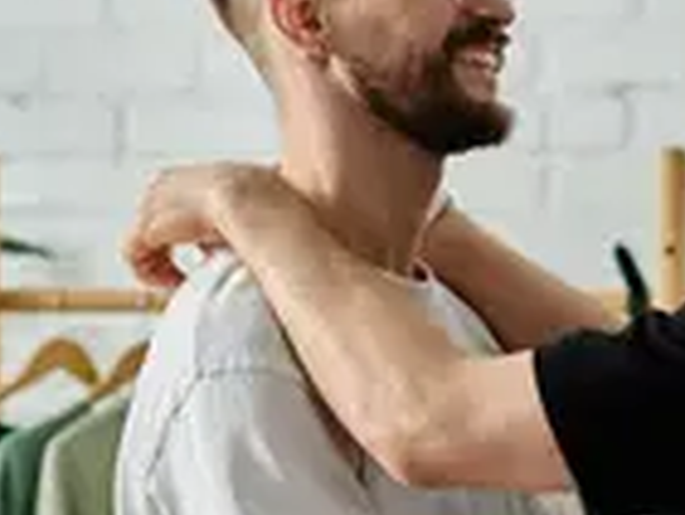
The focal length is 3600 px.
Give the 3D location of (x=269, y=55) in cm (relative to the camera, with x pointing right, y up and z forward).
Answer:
(-5, 14, 246)

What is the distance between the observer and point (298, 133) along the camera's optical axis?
8.03 feet

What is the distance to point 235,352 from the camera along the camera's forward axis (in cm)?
223

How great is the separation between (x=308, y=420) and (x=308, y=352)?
6cm

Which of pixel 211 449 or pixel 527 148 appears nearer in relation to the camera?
pixel 211 449

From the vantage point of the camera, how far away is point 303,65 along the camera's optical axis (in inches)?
95.4

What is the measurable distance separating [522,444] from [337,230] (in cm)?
38

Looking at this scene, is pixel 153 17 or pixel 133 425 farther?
pixel 153 17

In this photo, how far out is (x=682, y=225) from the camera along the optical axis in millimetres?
4041

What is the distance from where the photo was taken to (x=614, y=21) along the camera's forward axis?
14.4 ft

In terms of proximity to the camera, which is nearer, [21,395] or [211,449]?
[211,449]

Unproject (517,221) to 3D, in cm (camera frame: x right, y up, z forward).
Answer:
(22, 4, 445)

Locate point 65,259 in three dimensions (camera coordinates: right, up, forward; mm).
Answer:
(-357, -3, 4707)

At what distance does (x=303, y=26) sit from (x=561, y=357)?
42cm

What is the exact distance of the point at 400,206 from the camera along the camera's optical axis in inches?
96.3

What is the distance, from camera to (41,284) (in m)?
4.71

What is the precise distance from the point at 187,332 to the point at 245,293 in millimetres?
46

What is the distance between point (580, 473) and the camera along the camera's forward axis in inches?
81.0

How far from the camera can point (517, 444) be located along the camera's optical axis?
2.09 m

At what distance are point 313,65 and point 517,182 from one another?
205 centimetres

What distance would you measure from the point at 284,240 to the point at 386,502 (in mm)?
184
